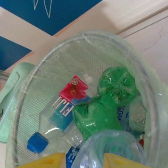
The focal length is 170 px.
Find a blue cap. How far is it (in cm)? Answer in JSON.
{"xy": [36, 144], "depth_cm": 29.7}
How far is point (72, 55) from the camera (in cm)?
25.6
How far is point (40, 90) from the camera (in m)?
0.310
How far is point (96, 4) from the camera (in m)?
0.457
